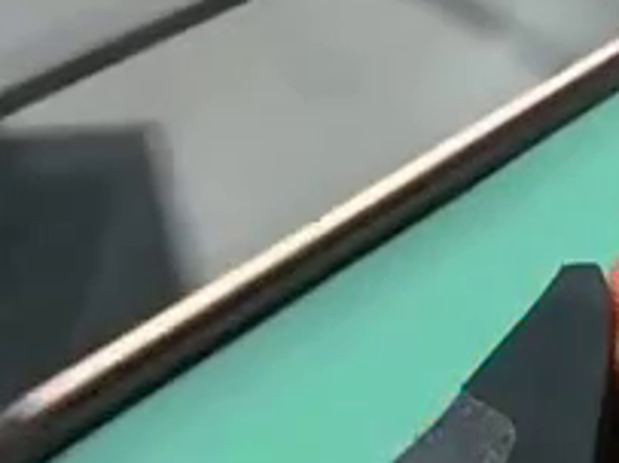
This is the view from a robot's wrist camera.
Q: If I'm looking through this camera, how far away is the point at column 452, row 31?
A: Approx. 185.4 centimetres.
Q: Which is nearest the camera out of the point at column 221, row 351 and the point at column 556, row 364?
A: The point at column 556, row 364.
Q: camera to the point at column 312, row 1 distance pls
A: Approx. 195.5 centimetres.
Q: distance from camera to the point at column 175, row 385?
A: Approx. 57.8 centimetres.
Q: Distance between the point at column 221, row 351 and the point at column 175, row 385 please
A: Approx. 3.0 centimetres.
